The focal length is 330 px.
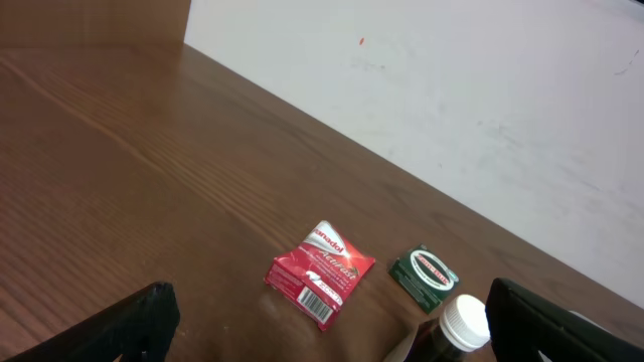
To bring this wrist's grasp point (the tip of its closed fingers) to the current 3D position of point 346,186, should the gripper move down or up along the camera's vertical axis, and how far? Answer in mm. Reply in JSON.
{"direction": "up", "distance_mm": 26}

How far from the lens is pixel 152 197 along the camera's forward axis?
0.33m

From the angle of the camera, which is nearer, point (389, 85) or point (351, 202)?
point (351, 202)

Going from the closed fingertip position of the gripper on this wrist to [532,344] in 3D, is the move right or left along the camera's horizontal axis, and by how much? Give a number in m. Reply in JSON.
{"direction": "right", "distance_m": 0.050}

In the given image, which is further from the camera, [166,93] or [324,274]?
[166,93]

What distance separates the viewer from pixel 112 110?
0.41 m

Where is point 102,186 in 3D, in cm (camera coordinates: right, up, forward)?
(-21.4, -0.5, 31.2)

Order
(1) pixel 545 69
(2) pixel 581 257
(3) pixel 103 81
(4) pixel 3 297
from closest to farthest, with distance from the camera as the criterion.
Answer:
(4) pixel 3 297
(3) pixel 103 81
(1) pixel 545 69
(2) pixel 581 257

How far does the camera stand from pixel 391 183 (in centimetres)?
56.5

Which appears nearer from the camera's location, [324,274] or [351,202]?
[324,274]

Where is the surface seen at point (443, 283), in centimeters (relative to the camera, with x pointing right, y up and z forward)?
(13.0, -11.1, 35.8)

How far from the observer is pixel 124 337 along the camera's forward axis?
0.07m

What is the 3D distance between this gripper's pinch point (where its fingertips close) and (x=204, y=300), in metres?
0.20

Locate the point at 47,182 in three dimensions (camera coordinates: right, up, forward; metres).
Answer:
(-0.250, -0.001, 0.292)

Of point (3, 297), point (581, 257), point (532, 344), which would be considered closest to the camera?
point (532, 344)

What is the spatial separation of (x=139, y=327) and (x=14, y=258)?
236 mm

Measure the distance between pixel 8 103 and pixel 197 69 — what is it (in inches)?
12.31

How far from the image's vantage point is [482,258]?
1.596ft

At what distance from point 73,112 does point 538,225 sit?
723mm

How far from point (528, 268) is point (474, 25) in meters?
0.39

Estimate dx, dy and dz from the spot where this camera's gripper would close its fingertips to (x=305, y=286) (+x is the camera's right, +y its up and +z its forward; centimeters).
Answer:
(-1.6, -5.5, 18.3)

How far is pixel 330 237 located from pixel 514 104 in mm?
398

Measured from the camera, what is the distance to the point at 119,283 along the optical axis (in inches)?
9.73

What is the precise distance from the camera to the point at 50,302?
219 millimetres

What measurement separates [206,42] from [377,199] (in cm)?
49.1

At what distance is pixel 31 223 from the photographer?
10.08 inches

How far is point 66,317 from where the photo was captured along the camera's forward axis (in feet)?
0.71
